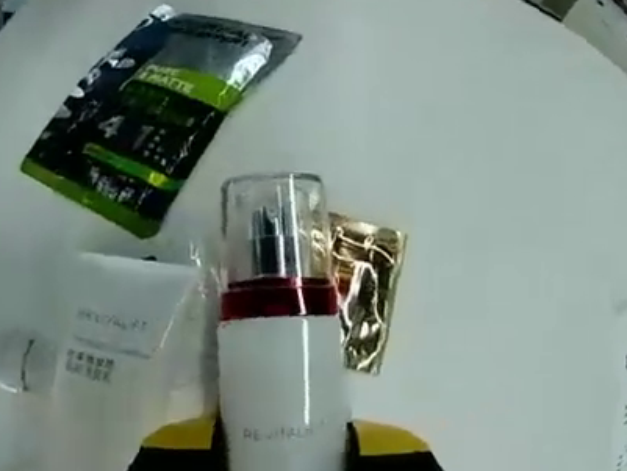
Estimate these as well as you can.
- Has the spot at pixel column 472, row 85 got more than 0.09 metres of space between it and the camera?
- yes
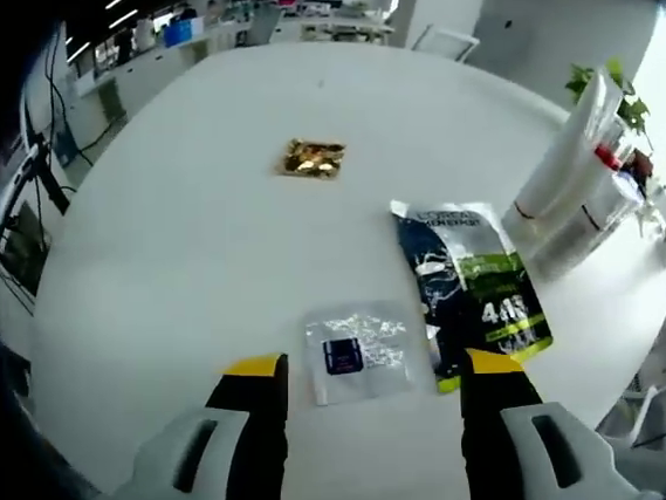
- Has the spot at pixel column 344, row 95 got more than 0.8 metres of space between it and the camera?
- no
